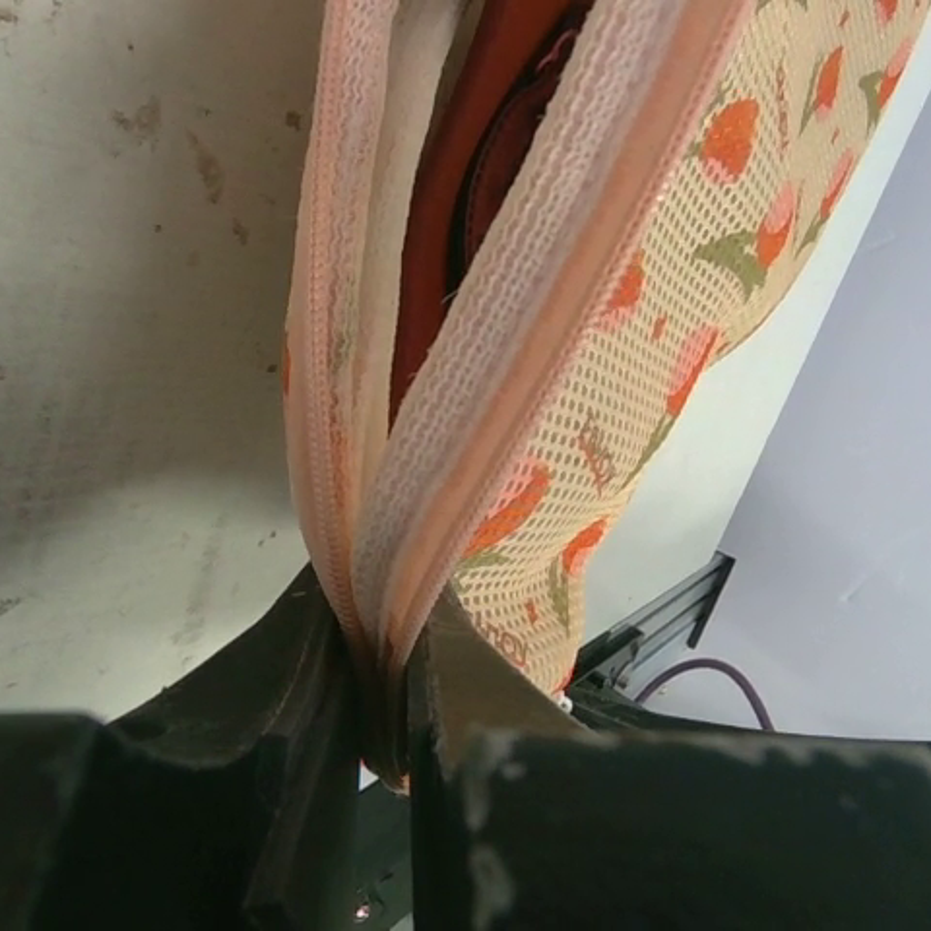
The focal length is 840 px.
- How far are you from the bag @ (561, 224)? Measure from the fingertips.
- 3.0in.
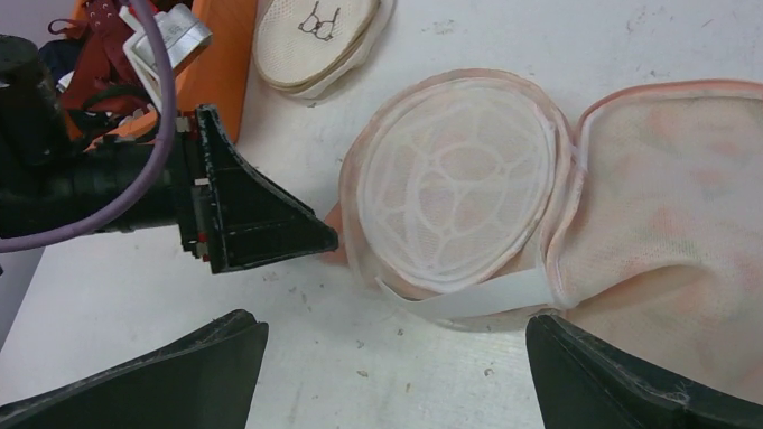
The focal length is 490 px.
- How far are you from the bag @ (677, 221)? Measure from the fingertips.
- 7.0in.
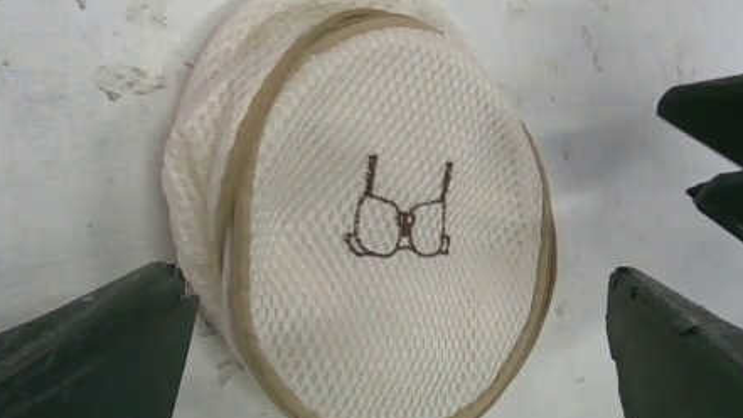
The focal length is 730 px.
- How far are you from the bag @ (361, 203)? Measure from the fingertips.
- 4.5in.
